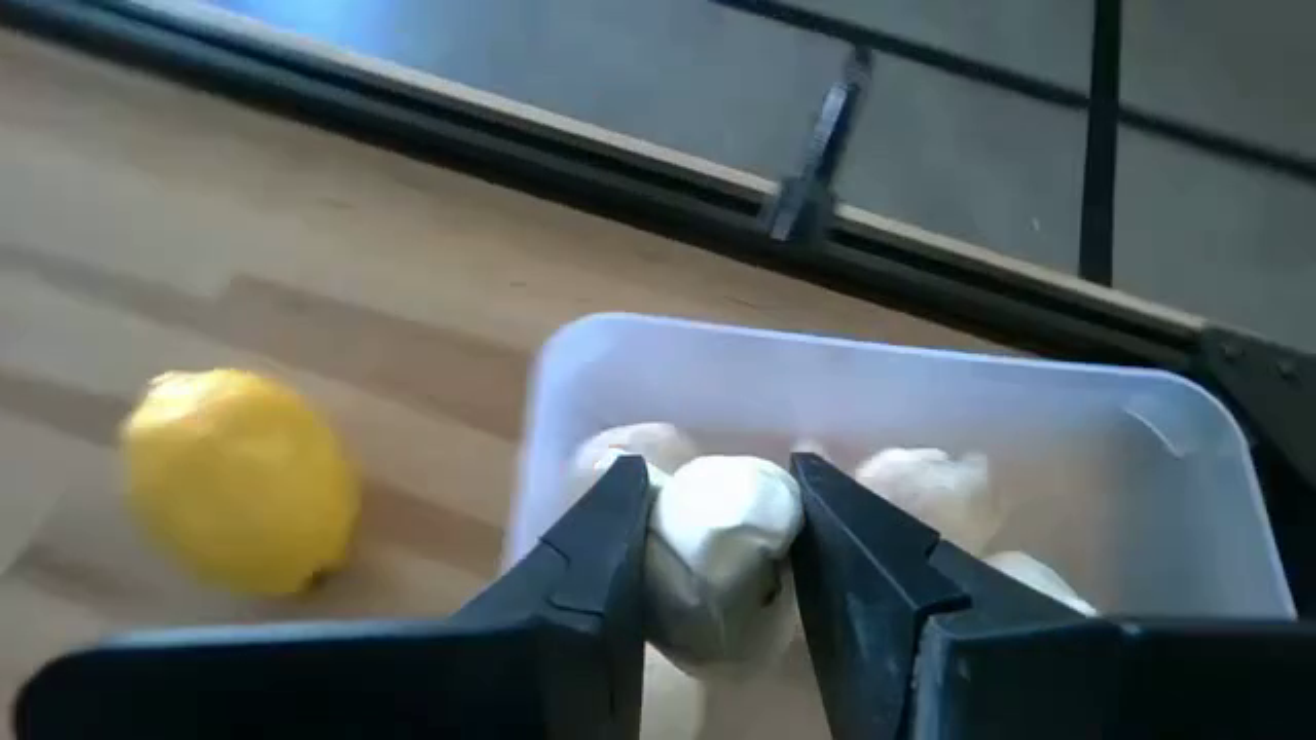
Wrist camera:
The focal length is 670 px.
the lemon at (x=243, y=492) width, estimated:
0.068 m
